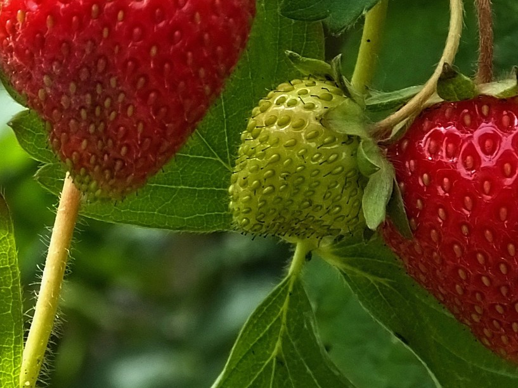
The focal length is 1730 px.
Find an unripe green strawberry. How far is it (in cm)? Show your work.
Position in the image: (297, 168)
Edge pixels: (295, 238), (299, 78)
Apparent span = sqrt((299 - 295)**2 + (238 - 78)**2) = 160 px
Real span ~ 1.9 cm
Distance from the camera = focal length * real span / apparent span = 1730 * 1.9 / 160 = 20.5 cm
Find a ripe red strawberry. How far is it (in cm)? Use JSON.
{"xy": [119, 31], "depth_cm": 19.4}
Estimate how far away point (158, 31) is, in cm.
19.5
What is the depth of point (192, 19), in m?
0.196
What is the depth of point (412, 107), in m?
0.207
